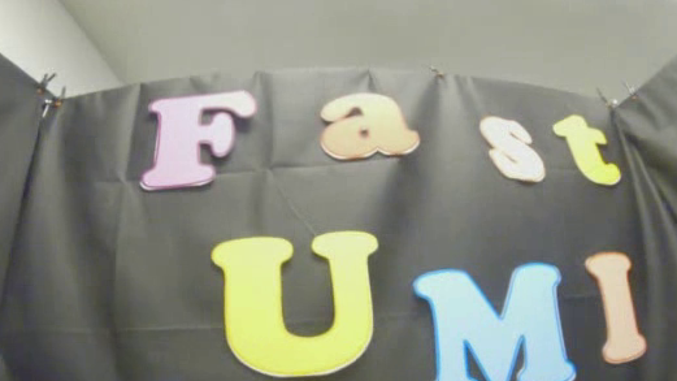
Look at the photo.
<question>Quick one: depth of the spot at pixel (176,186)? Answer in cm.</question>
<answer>It's roughly 105.8 centimeters from the lens.</answer>
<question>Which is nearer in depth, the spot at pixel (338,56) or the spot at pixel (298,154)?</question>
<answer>The closer one is the spot at pixel (298,154).</answer>
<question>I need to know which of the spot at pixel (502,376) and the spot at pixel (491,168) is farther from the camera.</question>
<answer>The spot at pixel (491,168), by depth.</answer>
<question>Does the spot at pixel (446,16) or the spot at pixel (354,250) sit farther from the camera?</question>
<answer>That's the spot at pixel (446,16).</answer>
